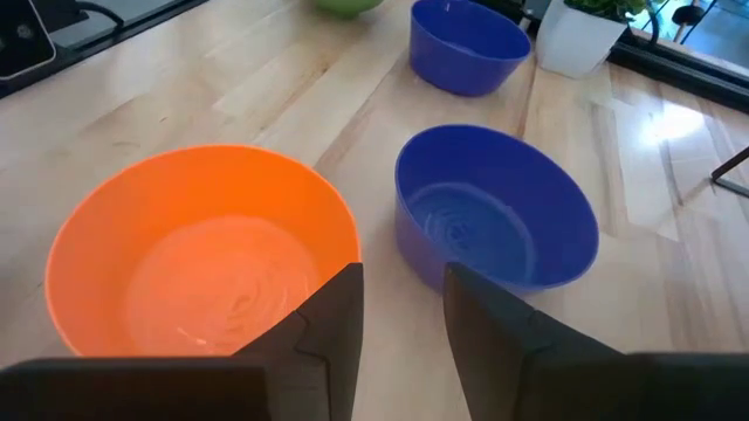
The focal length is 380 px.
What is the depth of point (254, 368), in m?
0.03
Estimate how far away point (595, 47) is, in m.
0.40
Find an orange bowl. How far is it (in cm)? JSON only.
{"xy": [204, 241], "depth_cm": 20.0}
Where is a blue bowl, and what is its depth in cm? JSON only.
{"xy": [495, 215], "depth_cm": 26.0}
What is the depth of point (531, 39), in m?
0.47
